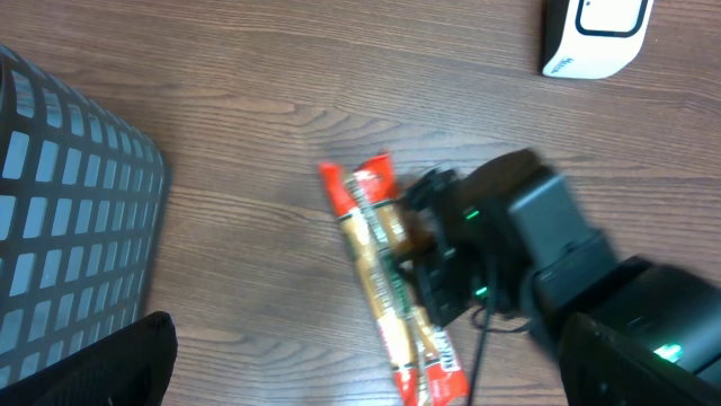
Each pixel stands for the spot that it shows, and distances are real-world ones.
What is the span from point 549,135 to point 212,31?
17.33 inches

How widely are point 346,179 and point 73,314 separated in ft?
0.892

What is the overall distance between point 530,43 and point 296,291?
1.389 ft

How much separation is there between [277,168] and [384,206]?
0.465 ft

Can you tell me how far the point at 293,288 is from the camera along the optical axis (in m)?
0.441

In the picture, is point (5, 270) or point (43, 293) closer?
point (5, 270)

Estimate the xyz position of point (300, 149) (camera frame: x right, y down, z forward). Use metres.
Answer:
(-0.077, -0.067, 0.448)

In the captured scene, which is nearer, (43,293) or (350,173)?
(43,293)

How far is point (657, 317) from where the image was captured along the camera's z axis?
0.595 feet

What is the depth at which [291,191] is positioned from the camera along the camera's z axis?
0.446 metres

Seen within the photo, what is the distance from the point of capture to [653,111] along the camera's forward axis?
1.497 ft

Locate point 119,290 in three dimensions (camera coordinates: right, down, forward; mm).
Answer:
(-238, 84, 355)

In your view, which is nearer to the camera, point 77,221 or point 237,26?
point 77,221

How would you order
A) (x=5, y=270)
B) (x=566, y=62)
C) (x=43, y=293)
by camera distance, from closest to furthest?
(x=5, y=270) → (x=43, y=293) → (x=566, y=62)

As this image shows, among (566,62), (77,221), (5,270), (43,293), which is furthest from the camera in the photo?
(566,62)

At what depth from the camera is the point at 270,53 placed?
0.454 m

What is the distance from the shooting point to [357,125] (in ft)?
1.478

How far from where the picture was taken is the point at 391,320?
0.412 metres

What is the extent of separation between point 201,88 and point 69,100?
0.674ft

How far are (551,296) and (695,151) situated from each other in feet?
1.360

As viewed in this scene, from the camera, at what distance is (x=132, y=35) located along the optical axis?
1.485ft

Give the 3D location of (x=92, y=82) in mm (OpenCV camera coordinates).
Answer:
(-335, -151, 449)

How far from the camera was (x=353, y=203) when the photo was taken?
1.340ft
